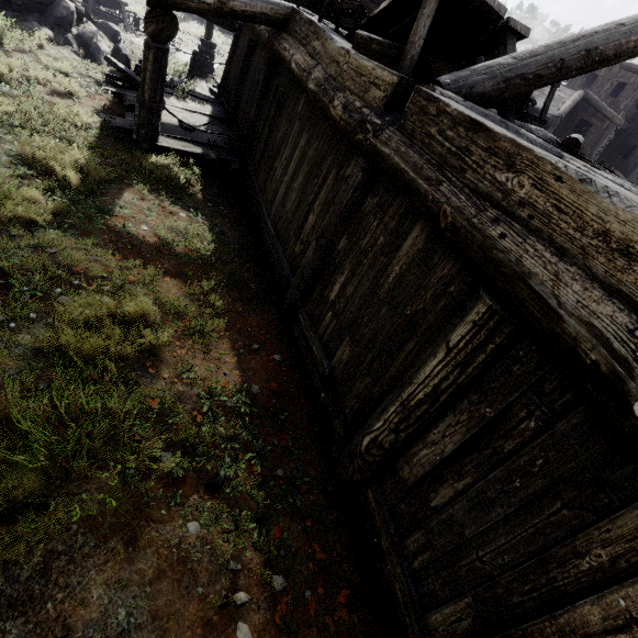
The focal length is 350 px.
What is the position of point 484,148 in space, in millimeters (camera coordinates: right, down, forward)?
(1241, -1274, 2554)

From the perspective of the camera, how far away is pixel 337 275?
4.22 m

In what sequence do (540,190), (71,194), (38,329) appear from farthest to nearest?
(71,194) → (38,329) → (540,190)

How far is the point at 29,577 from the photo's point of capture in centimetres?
237

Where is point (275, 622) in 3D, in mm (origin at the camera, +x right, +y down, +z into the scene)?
(-332, 2327, 2789)

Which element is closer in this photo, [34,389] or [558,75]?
[34,389]

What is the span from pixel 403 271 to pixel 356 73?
2.82 meters

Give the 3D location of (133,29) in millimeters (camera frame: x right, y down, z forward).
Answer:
(-8116, -12741, 15230)

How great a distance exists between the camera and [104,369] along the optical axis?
348 centimetres

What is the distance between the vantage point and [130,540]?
2.66 metres

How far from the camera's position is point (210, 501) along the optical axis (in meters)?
3.14

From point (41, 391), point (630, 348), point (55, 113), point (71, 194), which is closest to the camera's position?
point (630, 348)

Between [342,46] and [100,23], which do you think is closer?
[342,46]

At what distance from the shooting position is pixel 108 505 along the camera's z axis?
2.66m

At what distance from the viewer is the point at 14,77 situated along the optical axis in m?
6.69

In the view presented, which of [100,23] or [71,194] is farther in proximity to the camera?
[100,23]

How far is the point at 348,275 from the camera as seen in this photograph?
13.2 ft

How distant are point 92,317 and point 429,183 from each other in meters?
3.58

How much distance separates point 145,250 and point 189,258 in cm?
60

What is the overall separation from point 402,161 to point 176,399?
3.24 metres

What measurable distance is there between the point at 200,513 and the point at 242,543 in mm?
433

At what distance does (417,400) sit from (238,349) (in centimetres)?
241

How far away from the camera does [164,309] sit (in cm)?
441
